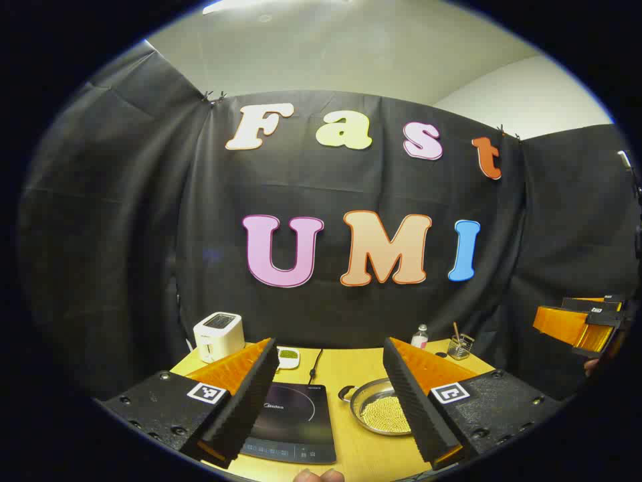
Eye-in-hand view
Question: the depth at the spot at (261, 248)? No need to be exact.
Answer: about 792 millimeters

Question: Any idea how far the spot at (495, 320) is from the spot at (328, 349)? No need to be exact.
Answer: about 881 millimeters

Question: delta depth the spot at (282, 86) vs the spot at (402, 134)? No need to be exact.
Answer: about 458 millimeters

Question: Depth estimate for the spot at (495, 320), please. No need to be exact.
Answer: about 758 millimeters

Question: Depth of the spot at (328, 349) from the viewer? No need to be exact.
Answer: about 783 millimeters

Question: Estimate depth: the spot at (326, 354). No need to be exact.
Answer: about 746 millimeters

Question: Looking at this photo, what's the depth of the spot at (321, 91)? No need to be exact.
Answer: about 827 millimeters

